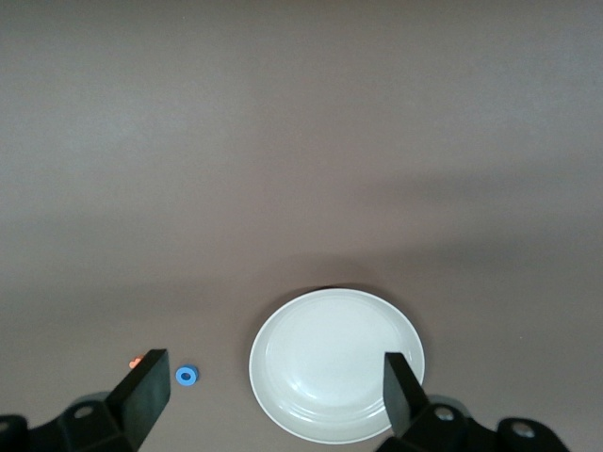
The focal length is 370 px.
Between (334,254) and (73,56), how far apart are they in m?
0.339

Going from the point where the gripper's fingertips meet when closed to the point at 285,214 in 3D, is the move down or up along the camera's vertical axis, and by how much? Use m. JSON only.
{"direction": "up", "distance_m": 0.074}

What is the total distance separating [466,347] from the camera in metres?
0.426

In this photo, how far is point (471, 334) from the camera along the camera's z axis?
1.384 ft

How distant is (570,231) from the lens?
394mm

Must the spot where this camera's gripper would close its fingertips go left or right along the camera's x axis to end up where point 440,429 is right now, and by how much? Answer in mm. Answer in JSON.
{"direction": "right", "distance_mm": 48}

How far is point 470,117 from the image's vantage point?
372 mm

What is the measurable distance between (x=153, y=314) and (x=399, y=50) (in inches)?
15.51

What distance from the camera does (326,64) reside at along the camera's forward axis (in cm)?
36.4

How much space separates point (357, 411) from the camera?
441mm

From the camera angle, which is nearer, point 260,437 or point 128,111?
point 128,111

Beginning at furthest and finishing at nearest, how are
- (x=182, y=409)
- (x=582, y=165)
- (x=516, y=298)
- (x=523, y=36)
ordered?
(x=182, y=409)
(x=516, y=298)
(x=582, y=165)
(x=523, y=36)

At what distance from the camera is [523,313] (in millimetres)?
415

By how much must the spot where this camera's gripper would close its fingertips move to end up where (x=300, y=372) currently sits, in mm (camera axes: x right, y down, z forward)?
(6, 113, 270)

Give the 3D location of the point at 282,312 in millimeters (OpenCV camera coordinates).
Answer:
(-24, 94, 403)

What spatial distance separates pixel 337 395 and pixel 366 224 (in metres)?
0.214

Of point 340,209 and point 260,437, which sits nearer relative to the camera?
point 340,209

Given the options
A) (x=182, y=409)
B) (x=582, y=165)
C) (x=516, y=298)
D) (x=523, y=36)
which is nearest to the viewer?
(x=523, y=36)

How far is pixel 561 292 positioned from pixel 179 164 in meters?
0.447

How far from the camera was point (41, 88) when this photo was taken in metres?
0.374

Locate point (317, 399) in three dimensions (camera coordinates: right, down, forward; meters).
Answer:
(0.017, 0.210, 0.442)

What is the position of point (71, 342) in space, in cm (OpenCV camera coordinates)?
(-28.0, 13.9, 43.5)

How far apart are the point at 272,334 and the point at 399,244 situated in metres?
0.176

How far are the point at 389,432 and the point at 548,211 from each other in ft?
1.057

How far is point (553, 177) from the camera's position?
38.3cm

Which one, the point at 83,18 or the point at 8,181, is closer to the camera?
the point at 83,18

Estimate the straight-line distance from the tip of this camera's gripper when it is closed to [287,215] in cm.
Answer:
24.4
